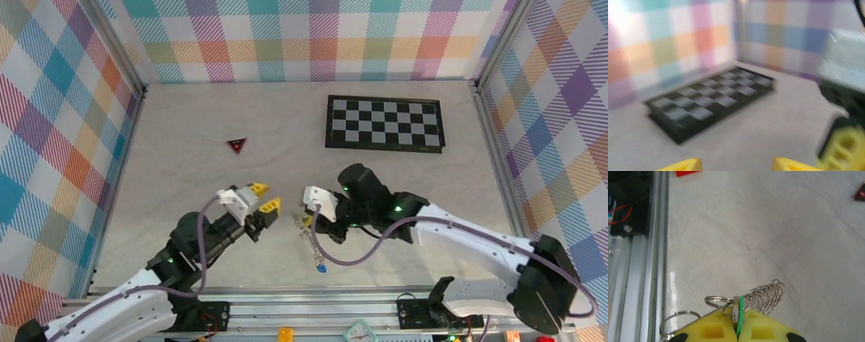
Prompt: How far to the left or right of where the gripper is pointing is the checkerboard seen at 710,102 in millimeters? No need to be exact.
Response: Left: 66 millimetres

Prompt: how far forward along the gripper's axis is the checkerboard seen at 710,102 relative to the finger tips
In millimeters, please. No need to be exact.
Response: 397 millimetres

